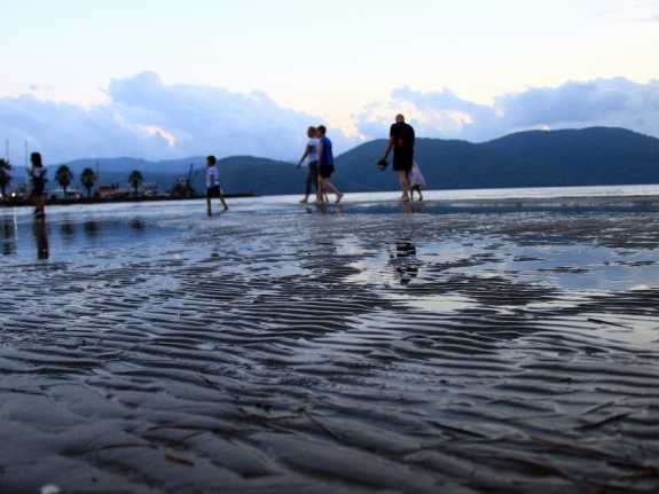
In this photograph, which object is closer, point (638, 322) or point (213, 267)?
point (638, 322)

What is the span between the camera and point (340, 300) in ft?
18.1

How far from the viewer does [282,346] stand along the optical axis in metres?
4.05

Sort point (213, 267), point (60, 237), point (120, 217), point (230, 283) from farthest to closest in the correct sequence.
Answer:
point (120, 217) → point (60, 237) → point (213, 267) → point (230, 283)

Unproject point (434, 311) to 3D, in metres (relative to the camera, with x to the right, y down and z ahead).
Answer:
(0.72, 0.44, 4.86)

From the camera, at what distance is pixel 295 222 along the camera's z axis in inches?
633

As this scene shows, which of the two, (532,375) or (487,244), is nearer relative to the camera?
(532,375)

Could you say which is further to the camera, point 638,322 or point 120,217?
point 120,217

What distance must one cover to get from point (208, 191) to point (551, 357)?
23.3 meters

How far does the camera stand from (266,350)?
3.97 metres

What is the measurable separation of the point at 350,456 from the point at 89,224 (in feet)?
63.6

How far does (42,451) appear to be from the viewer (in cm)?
248

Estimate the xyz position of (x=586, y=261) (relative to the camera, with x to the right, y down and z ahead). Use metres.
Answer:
(2.60, 0.15, 7.16)

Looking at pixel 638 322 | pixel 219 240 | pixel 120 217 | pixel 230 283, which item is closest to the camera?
pixel 638 322

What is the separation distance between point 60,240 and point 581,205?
43.6 ft

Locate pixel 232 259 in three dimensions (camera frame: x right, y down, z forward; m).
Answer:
(-1.22, 0.16, 8.98)

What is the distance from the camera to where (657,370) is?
312 centimetres

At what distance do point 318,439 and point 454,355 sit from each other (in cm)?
134

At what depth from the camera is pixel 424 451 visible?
232 cm

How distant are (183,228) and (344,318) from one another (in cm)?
1177

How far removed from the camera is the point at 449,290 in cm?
574

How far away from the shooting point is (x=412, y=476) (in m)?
2.12

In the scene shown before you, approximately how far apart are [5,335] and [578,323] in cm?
358
